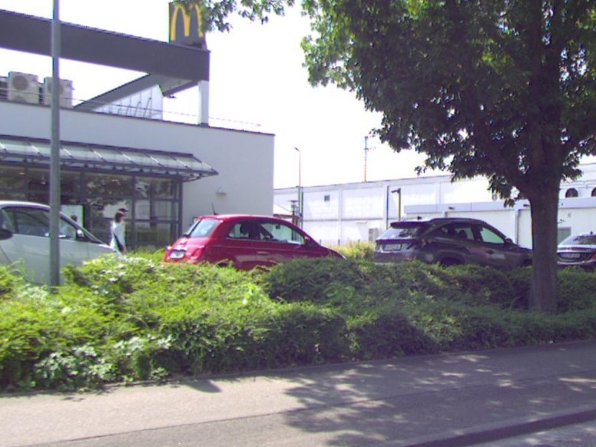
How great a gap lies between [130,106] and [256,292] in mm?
17622

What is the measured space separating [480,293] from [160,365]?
7155 mm

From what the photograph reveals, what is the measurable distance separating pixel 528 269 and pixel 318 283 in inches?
255

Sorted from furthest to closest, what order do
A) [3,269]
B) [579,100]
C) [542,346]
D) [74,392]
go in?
[579,100], [542,346], [3,269], [74,392]

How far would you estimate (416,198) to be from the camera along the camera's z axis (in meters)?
64.2

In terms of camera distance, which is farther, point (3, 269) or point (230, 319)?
point (3, 269)

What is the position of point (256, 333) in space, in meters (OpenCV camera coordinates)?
(-0.45, 1.22, 8.78)

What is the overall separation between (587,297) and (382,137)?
5.33 meters

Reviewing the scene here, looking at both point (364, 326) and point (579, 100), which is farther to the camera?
point (579, 100)

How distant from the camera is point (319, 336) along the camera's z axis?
9.29m

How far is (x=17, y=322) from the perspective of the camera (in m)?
7.74

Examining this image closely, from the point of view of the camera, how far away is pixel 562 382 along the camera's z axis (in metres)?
8.52

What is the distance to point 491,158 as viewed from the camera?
13509 millimetres

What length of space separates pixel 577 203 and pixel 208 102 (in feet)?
83.5

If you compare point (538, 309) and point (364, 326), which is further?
point (538, 309)

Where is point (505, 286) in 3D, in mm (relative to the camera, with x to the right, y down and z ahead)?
(3962, 1141, 14153)

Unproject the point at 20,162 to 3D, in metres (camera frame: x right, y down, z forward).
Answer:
(-8.24, -1.74, 24.04)

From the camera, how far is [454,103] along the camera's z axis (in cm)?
1193

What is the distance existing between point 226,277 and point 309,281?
1.38 metres

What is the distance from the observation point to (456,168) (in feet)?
47.5

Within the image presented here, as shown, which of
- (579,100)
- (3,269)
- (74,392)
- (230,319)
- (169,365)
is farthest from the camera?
(579,100)

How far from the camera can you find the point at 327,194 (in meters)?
74.4

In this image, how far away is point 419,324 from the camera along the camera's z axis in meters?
10.5
